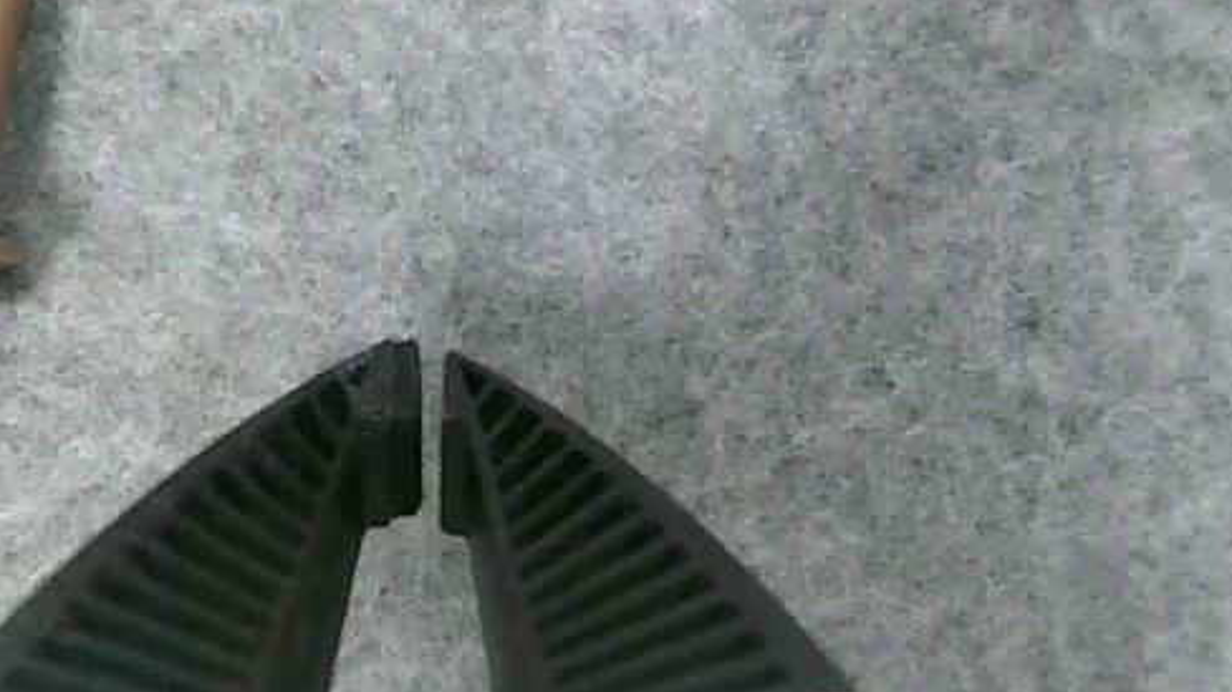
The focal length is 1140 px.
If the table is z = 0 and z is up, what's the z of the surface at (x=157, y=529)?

About 40 mm.

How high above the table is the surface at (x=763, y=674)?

About 52 mm.

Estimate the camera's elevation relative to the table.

About 140 mm.

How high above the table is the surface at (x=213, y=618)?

About 48 mm.

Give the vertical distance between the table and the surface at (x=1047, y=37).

About 0 mm.

